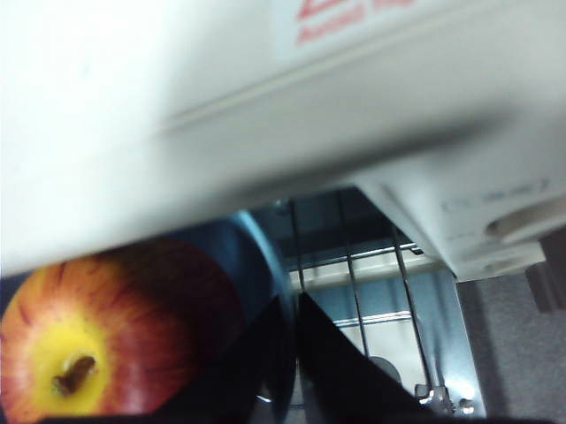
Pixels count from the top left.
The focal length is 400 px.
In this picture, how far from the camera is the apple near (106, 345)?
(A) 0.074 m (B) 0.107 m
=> B
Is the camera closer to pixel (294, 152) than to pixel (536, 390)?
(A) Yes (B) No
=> A
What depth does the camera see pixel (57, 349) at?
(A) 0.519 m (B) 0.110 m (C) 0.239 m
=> B
